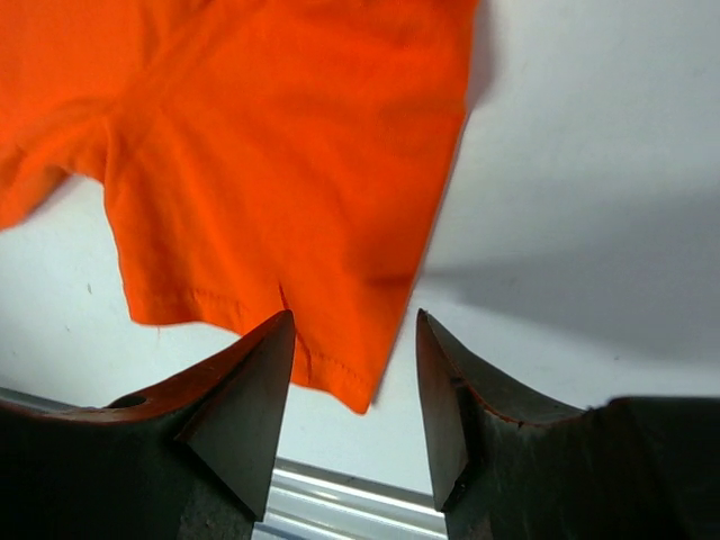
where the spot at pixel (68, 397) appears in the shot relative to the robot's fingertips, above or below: below
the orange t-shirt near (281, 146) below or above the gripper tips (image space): above
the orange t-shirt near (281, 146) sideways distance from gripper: 1.1 inches left
